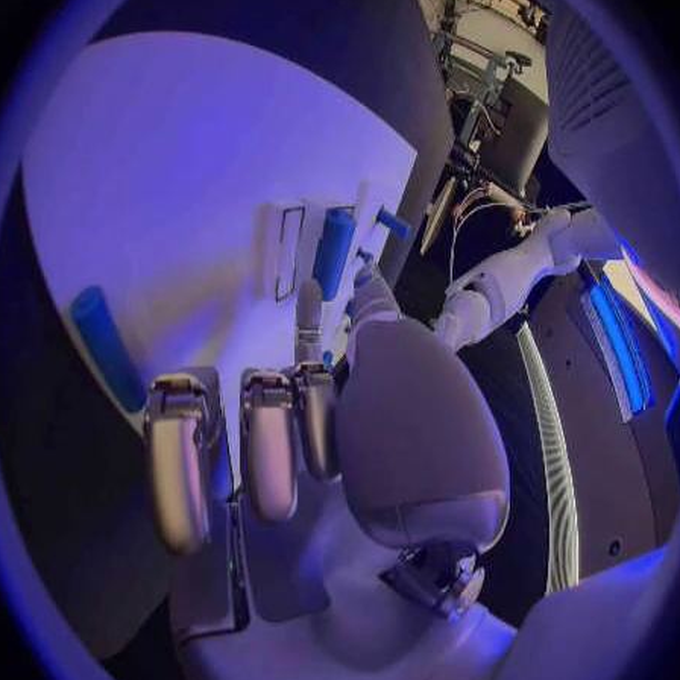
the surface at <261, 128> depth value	7.8 cm.
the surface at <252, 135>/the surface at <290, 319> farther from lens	The surface at <290, 319>.
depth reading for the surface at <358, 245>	23.7 cm.
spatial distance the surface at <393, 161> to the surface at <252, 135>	19.5 cm.
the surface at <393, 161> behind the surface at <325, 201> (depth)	5.9 cm.
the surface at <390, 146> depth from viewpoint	18.7 cm.
